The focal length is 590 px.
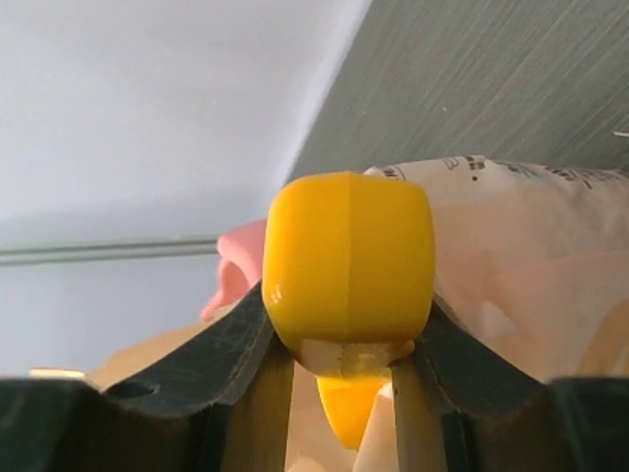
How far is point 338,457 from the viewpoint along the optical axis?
0.563 ft

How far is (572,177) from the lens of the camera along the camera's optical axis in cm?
21.1

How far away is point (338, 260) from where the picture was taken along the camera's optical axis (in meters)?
0.087

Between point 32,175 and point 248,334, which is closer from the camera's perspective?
point 248,334

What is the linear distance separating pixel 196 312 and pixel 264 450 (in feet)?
3.445

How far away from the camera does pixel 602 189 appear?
0.675 ft

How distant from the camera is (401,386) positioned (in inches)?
4.14

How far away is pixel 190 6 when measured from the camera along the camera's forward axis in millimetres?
592

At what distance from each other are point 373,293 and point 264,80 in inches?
26.42

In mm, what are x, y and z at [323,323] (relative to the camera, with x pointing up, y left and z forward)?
(-13, -1, 88)

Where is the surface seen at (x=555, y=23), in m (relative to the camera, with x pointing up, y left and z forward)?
(0.120, -0.136, 0.319)

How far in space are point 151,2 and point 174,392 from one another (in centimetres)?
58.2

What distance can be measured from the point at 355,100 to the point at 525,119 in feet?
0.933

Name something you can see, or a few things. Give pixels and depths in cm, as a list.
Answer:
- yellow scoop (349, 246): 8.7 cm

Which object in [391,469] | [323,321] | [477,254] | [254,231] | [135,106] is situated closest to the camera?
[323,321]

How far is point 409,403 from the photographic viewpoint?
8.7 cm

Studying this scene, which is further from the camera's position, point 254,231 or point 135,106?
point 135,106

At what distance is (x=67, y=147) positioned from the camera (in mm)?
803
